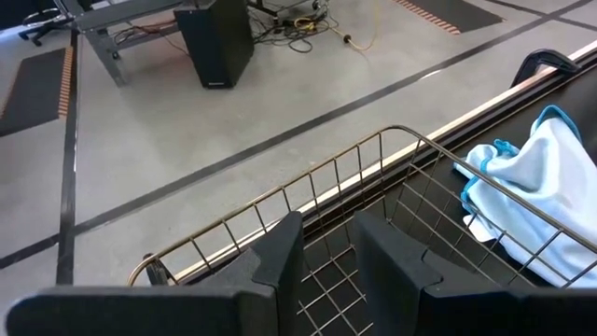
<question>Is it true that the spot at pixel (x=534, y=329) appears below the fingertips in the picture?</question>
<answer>yes</answer>
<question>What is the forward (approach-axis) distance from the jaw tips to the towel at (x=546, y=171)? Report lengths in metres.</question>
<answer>0.207 m</answer>
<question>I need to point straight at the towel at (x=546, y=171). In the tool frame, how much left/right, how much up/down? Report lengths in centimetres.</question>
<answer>25.3 cm to the right / 5.5 cm down</answer>
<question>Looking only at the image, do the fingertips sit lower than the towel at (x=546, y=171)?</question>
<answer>yes</answer>
